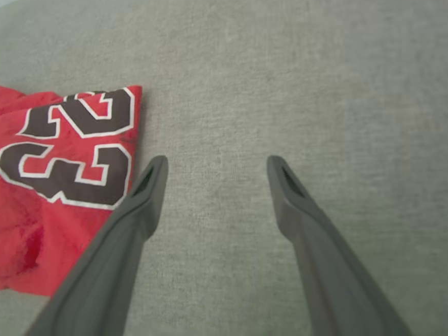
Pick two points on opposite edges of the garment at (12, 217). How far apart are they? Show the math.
Actual span ≈ 16.9 cm
Opposite edges: (10, 287), (16, 90)
Apparent span = √((16 - 10)² + (287 - 90)²) = 197 px
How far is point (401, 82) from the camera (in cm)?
13.7
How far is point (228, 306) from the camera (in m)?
0.13
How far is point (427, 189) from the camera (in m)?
0.12
